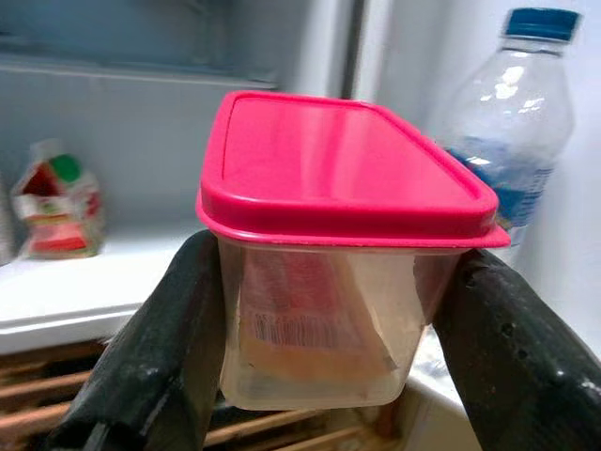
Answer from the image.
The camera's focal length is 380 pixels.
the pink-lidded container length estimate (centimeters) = 10
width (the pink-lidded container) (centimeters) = 6
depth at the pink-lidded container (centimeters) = 7
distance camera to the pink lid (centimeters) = 7
